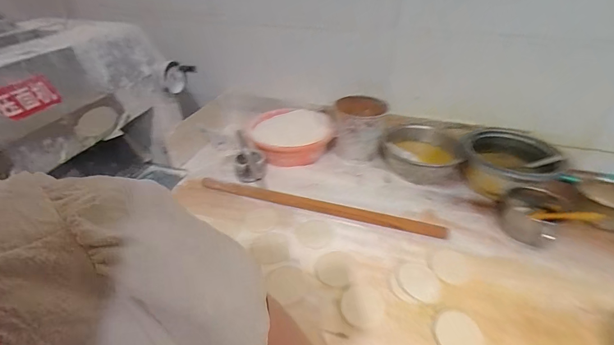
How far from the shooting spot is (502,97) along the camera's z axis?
1.039 meters

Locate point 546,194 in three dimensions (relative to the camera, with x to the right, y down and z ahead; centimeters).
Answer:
(59.8, 5.4, 81.1)

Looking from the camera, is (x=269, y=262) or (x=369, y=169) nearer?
(x=269, y=262)

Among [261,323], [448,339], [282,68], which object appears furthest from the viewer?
[282,68]

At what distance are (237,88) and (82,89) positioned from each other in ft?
2.380

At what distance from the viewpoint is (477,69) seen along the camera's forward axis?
1.013m

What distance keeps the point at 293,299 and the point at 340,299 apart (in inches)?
3.70

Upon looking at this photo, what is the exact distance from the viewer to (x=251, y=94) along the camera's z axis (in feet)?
4.894

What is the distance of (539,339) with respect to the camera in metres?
0.589

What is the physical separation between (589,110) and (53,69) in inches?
55.74

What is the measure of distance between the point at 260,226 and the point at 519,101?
0.900m

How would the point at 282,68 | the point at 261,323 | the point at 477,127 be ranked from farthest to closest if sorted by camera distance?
1. the point at 282,68
2. the point at 477,127
3. the point at 261,323

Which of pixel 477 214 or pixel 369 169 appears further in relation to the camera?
pixel 369 169

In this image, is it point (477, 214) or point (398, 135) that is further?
point (398, 135)

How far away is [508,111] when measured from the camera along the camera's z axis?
1.059m

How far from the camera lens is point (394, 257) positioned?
736 mm

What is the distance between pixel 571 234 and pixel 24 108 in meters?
1.215

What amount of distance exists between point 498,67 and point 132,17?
103.8 centimetres

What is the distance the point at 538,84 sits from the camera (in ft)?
3.244

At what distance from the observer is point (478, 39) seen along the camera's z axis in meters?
0.948

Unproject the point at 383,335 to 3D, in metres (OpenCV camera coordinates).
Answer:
(0.139, 0.300, 0.593)

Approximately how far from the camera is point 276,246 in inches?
30.19

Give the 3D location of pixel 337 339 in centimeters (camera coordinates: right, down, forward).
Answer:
(5.4, 30.5, 58.8)
